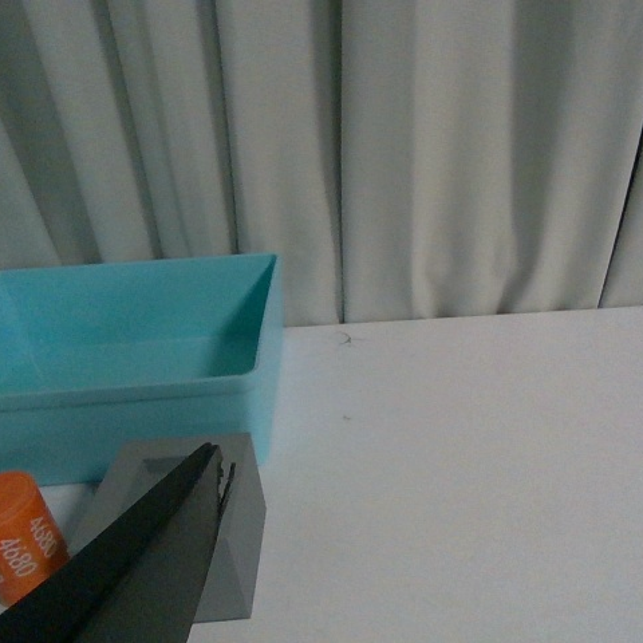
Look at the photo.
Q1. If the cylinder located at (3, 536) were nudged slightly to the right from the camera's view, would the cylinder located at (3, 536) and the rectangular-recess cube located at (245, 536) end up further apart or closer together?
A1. Closer together

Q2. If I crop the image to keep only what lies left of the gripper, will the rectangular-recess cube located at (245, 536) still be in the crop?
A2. Yes

